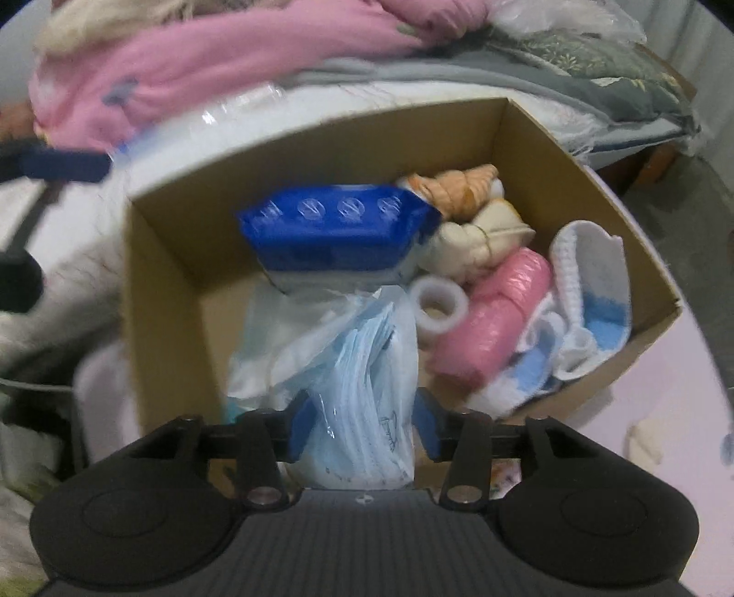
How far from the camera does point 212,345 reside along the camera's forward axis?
24.9 centimetres

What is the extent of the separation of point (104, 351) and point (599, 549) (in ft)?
1.141

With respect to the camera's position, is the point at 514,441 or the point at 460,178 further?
the point at 460,178

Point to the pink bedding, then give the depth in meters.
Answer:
(184, 83), 0.263 meters

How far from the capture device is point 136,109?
10.25 inches

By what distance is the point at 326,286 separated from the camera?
23.2 centimetres

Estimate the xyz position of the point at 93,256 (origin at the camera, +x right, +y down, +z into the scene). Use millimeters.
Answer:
(-216, -46, 205)

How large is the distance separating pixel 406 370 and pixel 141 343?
0.426ft

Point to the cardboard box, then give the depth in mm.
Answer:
(165, 285), 203 mm

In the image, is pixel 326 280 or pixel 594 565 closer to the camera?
pixel 594 565

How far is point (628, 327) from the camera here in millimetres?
196

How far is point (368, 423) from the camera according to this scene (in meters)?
0.119

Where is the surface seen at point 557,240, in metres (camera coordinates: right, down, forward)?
(0.141, -0.055, 0.221)

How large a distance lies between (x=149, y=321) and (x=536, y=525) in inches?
7.62

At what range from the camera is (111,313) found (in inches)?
9.43

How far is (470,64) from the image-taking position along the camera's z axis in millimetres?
311

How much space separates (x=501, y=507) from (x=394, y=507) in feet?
0.063

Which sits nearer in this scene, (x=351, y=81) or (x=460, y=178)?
(x=460, y=178)

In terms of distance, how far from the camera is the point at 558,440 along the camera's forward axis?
7.5 cm
